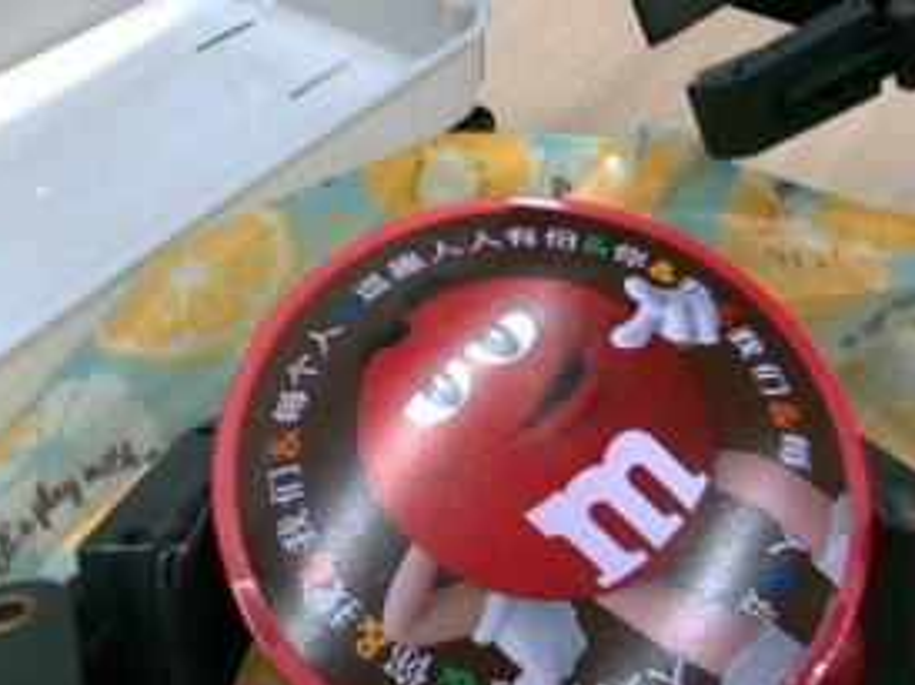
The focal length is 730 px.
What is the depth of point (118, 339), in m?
0.160
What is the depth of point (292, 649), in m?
0.066
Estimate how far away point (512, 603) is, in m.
0.068
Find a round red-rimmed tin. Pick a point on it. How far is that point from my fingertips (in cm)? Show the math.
Where the fingertips would meet: pixel (512, 449), depth ≈ 11.4 cm
Round red-rimmed tin: pixel (542, 482), depth ≈ 7.4 cm
Forward = object depth − fingertip depth = 7.4 − 11.4 = -4.0 cm
Right of the fingertips ≈ 0.0 cm
Down from the fingertips ≈ 0.1 cm
Total distance = √(forward² + right² + down²) = √((-4.0)² + 0.0² + 0.1²) = 4.0 cm
